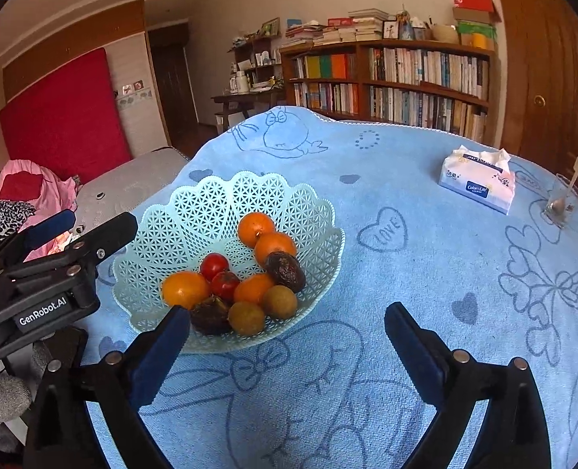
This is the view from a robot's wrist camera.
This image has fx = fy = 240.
[request] With the point at x=404, y=182 as zero, what's the depth of the point at x=418, y=121 (cm)?
[reply] 81.5
[request] With the point at x=429, y=263 as zero, what's the depth of the point at x=313, y=157 (cm)?
[reply] 21.5
[request] With the point at x=91, y=141 as zero, what's the depth of the point at x=149, y=106 (cm)?
[reply] 62.4
[request] Measure the point at x=313, y=157 to the point at x=91, y=141, straight line. Report lengths in cm.
[reply] 321.3
[request] What is the depth value of the point at x=345, y=184 (cm)?
[reply] 35.2
[request] How far are the point at x=429, y=263 and the point at x=149, y=106 from each other (cm)?
[reply] 385.0
